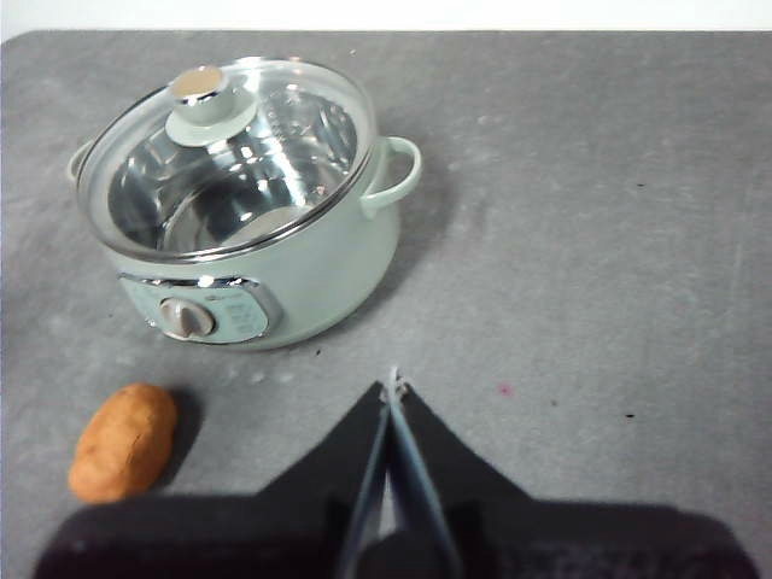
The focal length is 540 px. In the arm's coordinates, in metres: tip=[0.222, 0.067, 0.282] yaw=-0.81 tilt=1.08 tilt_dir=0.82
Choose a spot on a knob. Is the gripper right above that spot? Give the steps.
Knob: pixel (188, 320)
Spot straight below the gripper: below the image
Gap right in the image ≈ -0.170 m
Gap up in the image ≈ 0.170 m
Image right, in the arm's axes = (cos(yaw), sin(yaw)) = (cos(-0.81), sin(-0.81)) = (0.689, -0.724)
Image up, in the arm's axes = (-sin(yaw), cos(yaw)) = (0.724, 0.689)
Move = gap right × image right + gap up × image up = -0.170 × (0.689, -0.724) + 0.170 × (0.724, 0.689) = (0.006, 0.240) m
Target = tip + move = (0.222, 0.067) + (0.006, 0.240) = (0.228, 0.307) m
Length of the move = √(0.006² + 0.240²) = 0.240 m
Lined up (within 0.02 m)? 0.240 ≥ 0.02, so no
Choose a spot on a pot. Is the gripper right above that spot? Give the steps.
Pot: pixel (237, 196)
Spot straight below the gripper: below the image
Gap right in the image ≈ -0.180 m
Gap up in the image ≈ 0.346 m
Image right, in the arm's axes = (cos(yaw), sin(yaw)) = (cos(-0.81), sin(-0.81)) = (0.689, -0.724)
Image up, in the arm's axes = (-sin(yaw), cos(yaw)) = (0.724, 0.689)
Move = gap right × image right + gap up × image up = -0.180 × (0.689, -0.724) + 0.346 × (0.724, 0.689) = (0.126, 0.369) m
Target = tip + move = (0.222, 0.067) + (0.126, 0.369) = (0.348, 0.436) m
Length of the move = √(0.126² + 0.369²) = 0.390 m
Lined up (within 0.02 m)? 0.390 ≥ 0.02, so no
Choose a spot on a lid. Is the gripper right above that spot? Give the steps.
Lid: pixel (237, 153)
Spot straight below the gripper: below the image
Gap right in the image ≈ -0.167 m
Gap up in the image ≈ 0.354 m
Image right, in the arm's axes = (cos(yaw), sin(yaw)) = (cos(-0.81), sin(-0.81)) = (0.689, -0.724)
Image up, in the arm's axes = (-sin(yaw), cos(yaw)) = (0.724, 0.689)
Move = gap right × image right + gap up × image up = -0.167 × (0.689, -0.724) + 0.354 × (0.724, 0.689) = (0.141, 0.365) m
Target = tip + move = (0.222, 0.067) + (0.141, 0.365) = (0.363, 0.432) m
Length of the move = √(0.141² + 0.365²) = 0.391 m
Lined up (within 0.02 m)? 0.391 ≥ 0.02, so no
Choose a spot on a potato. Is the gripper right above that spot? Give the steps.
Potato: pixel (124, 445)
Spot straight below the gripper: below the image
Gap right in the image ≈ -0.215 m
Gap up in the image ≈ 0.097 m
Image right, in the arm's axes = (cos(yaw), sin(yaw)) = (cos(-0.81), sin(-0.81)) = (0.689, -0.724)
Image up, in the arm's axes = (-sin(yaw), cos(yaw)) = (0.724, 0.689)
Move = gap right × image right + gap up × image up = -0.215 × (0.689, -0.724) + 0.097 × (0.724, 0.689) = (-0.078, 0.222) m
Target = tip + move = (0.222, 0.067) + (-0.078, 0.222) = (0.144, 0.289) m
Length of the move = √((-0.078)² + 0.222²) = 0.235 m
Lined up (within 0.02 m)? 0.235 ≥ 0.02, so no
